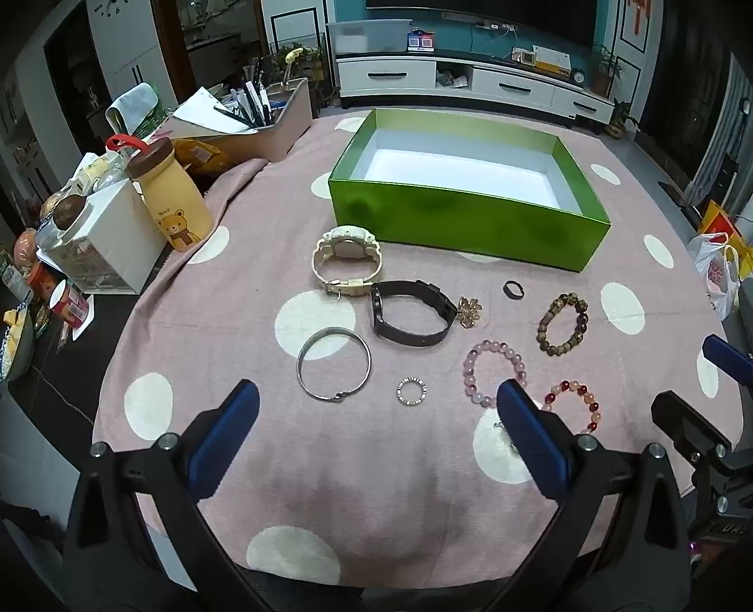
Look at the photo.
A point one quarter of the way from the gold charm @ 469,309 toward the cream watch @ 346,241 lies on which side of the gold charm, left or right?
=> left
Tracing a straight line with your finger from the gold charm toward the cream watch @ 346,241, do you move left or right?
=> left
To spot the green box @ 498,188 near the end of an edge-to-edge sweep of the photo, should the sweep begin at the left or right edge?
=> left
